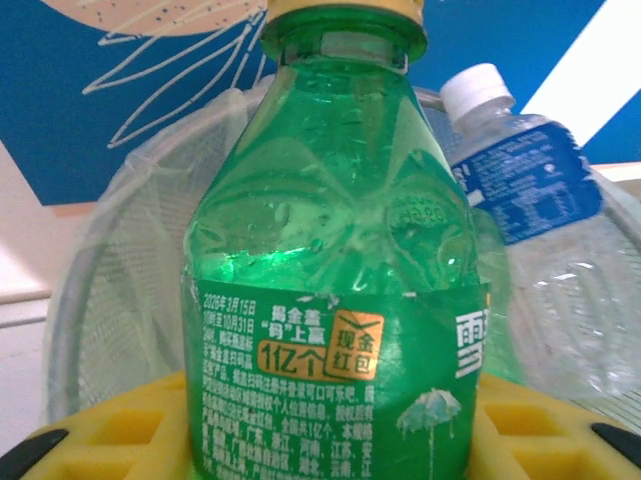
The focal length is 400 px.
Need depth of the blue label near (541, 190) from the camera.
(a) 0.247 metres
(b) 0.166 metres
b
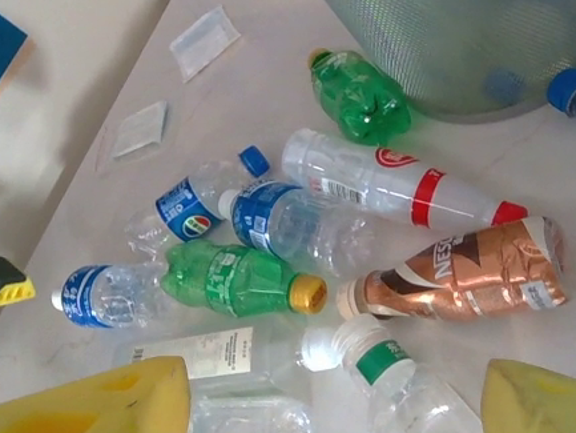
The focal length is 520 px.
Need depth of pixel (307, 44) from the camera.
(a) 1.007 metres
(b) 0.601 metres
b
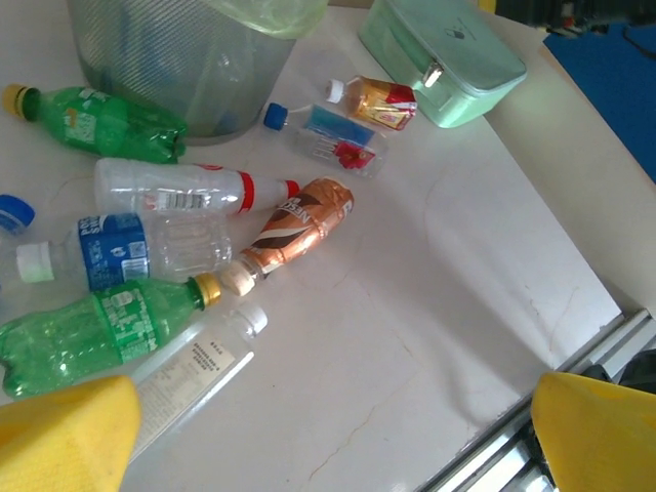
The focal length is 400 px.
Need depth of the green yellow-capped bottle near (103, 329) from the camera.
(a) 0.470 metres
(b) 0.288 metres
(c) 0.765 metres
b
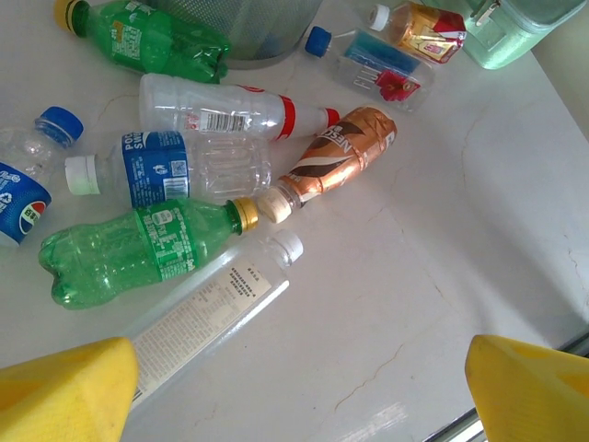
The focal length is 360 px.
Need depth of the copper-wrapped bottle near (336, 162) from the camera.
(a) 0.575 metres
(b) 1.567 metres
(c) 0.348 metres
(d) 0.949 metres
c
